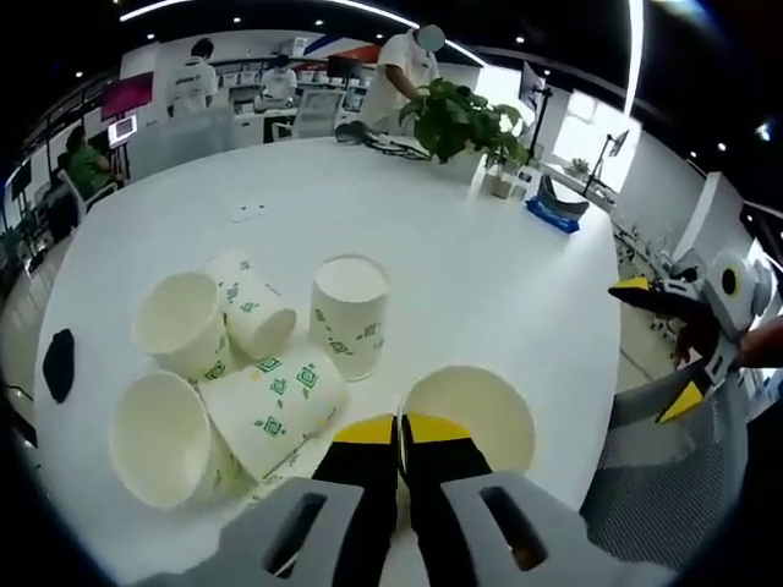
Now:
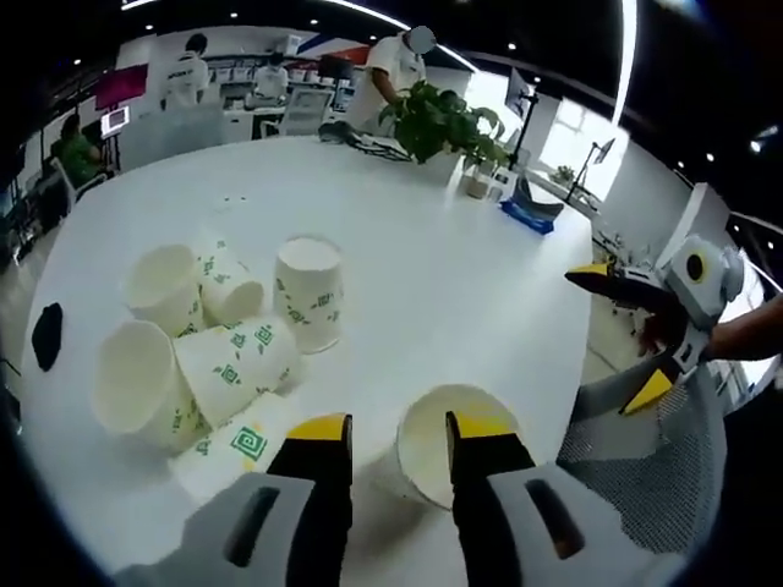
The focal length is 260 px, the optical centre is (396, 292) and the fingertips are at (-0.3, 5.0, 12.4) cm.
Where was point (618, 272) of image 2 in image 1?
[658, 285]
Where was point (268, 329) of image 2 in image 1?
[311, 369]
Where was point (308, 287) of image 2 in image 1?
[353, 319]
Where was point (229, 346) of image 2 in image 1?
[269, 394]
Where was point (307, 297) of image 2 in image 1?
[352, 329]
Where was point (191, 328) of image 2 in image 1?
[219, 365]
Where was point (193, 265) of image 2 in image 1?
[216, 296]
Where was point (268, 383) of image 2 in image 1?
[314, 427]
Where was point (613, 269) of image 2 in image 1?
[653, 283]
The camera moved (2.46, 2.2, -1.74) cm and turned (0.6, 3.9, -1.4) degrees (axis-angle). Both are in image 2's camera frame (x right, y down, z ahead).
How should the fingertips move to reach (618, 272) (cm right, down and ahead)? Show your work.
In image 1: (658, 285)
Lens distortion: too large to triangulate
Estimated depth ≈ 20.0 cm
Right of the camera ≈ 23.6 cm
Down from the camera ≈ -2.2 cm
From the fingertips = (right, down, depth) − fingertips = (23.6, -2.2, 20.0) − (-0.3, 5.0, 12.4) = (23.9, -7.2, 7.6) cm
Between the fingers? no
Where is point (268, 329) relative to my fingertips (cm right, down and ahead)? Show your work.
In image 1: (311, 369)
Lens distortion: small
Corrected for the turn = (311, 369) rotated by (-0.6, -3.9, 1.4) degrees = (289, 372)
Shift in y = 372 − 329 = 43 px
Pixels from centre = 372 − 292 = 80 px
Depth = (focal length × move down − pixels from centre × move ahead) / shift = (260 × 2.2 − 80 × (-1.74)) / 43 = (572 − (-139.2)) / 43 = 711.2 / 43 = 16.5 cm
Right of the camera ≈ -9.0 cm
Down from the camera ≈ 2.6 cm
From the fingertips = (right, down, depth) − fingertips = (-9.0, 2.6, 16.5) − (-0.3, 5.0, 12.4) = (-8.7, -2.4, 4.1) cm
Between the fingers? no
